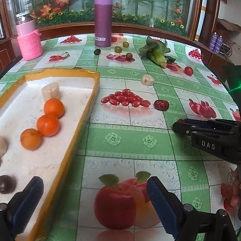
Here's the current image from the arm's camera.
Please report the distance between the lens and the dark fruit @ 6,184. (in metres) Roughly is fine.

The estimated depth of the dark fruit @ 6,184 from the camera is 0.11 metres.

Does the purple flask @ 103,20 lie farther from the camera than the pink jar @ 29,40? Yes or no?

yes

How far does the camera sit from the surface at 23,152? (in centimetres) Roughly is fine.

Measured from the camera, the surface at 23,152 is 17 centimetres away.

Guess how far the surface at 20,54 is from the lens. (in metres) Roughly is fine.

In this image, the depth of the surface at 20,54 is roughly 0.41 metres.

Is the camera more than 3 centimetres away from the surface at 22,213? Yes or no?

yes

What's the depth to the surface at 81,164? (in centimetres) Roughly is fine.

Measured from the camera, the surface at 81,164 is 17 centimetres away.

